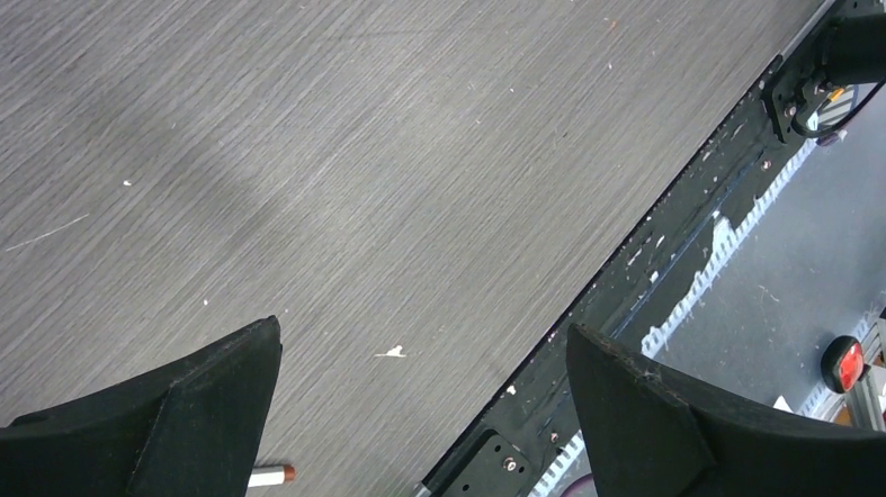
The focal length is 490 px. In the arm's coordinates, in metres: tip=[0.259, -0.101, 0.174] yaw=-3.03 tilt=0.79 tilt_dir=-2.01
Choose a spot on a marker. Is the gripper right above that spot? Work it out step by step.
Marker: pixel (269, 475)
Where the gripper would land: (299, 249)
Error right in the image ≈ -0.028 m
Error up in the image ≈ -0.142 m
Image right, in the arm's axes = (cos(yaw), sin(yaw)) = (cos(-3.03), sin(-3.03)) = (-0.994, -0.111)
Image up, in the arm's axes = (-sin(yaw), cos(yaw)) = (0.111, -0.994)
Move = error right × image right + error up × image up = -0.028 × (-0.994, -0.111) + (-0.142) × (0.111, -0.994) = (0.012, 0.144) m
Target = tip + move = (0.259, -0.101) + (0.012, 0.144) = (0.271, 0.043) m
Distance to move = √(0.012² + 0.144²) = 0.144 m
Lined up (within 0.02 m)? 0.144 ≥ 0.02, so no
